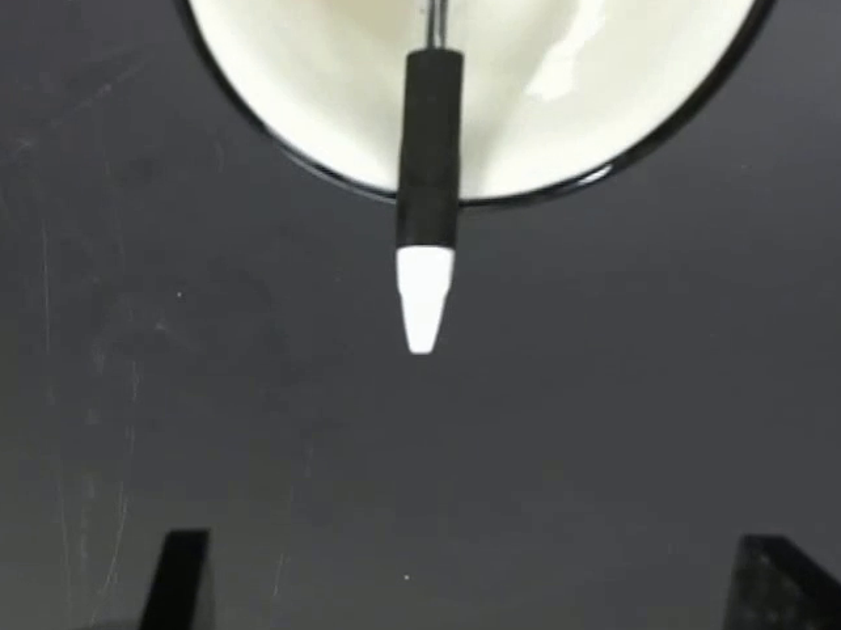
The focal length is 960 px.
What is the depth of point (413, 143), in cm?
16.7
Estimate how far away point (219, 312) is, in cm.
34.1
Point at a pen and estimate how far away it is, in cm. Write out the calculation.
Location: (431, 148)
Edge pixels: (398, 165), (461, 167)
Apparent size = sqrt((461 - 398)**2 + (167 - 165)**2) = 63 px
Physical size ~ 1.1 cm
Depth = focal length * physical size / apparent size = 960 * 1.1 / 63 = 16.8 cm
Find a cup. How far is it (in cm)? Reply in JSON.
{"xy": [303, 89], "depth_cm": 17.9}
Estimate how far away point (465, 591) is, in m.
0.46
